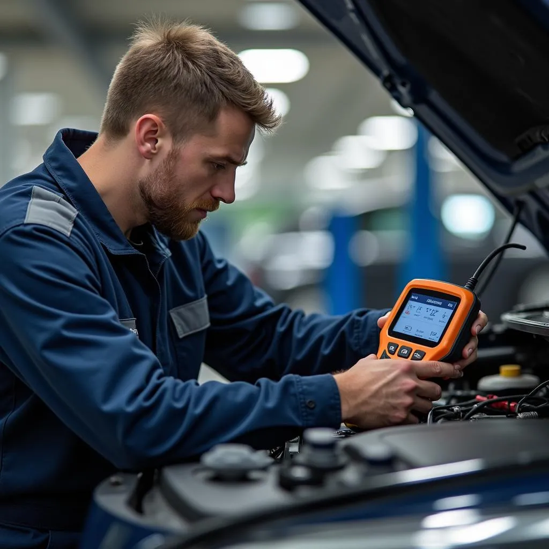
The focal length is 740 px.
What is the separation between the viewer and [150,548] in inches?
26.4

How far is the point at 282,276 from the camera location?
7.85 metres

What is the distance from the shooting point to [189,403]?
2.99ft

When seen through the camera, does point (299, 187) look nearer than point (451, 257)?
No

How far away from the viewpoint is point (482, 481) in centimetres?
67

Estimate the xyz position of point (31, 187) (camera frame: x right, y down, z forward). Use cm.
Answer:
(-36, -13, 108)

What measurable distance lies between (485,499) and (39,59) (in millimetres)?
6340

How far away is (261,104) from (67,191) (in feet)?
1.15

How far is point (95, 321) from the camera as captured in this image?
93 centimetres

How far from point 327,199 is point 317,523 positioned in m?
17.2

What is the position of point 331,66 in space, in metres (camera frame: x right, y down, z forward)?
(0.49, -1.80, 6.45)

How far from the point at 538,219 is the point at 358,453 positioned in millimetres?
941

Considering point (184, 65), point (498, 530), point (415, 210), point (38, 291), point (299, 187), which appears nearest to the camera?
point (498, 530)

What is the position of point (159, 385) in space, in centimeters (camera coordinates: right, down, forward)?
(-14, 14, 92)

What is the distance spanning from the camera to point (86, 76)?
6559 mm

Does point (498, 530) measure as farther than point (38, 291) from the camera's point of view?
No

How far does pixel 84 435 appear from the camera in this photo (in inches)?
36.4

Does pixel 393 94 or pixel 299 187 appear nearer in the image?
pixel 393 94

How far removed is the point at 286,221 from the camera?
615 inches

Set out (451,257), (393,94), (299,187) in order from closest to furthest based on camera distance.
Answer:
(393,94)
(451,257)
(299,187)

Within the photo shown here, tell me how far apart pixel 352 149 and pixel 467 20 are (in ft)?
34.1

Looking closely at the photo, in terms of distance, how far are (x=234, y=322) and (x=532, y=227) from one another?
0.67m

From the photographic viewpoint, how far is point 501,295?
232 inches
